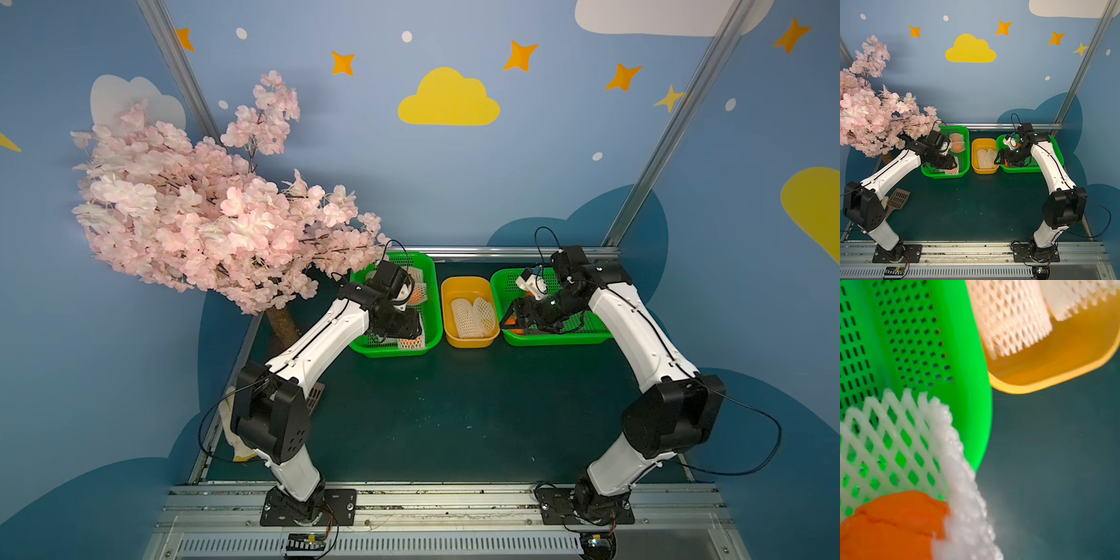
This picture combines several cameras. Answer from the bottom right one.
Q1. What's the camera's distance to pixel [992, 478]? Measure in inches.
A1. About 11.8 in.

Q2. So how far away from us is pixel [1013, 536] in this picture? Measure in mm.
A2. Approximately 320 mm.

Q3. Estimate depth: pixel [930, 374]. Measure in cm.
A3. About 18.6 cm from the camera.

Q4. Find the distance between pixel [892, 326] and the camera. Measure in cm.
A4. Somewhere near 20.0 cm.

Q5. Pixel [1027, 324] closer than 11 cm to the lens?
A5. no

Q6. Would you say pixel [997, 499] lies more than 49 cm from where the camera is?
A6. no

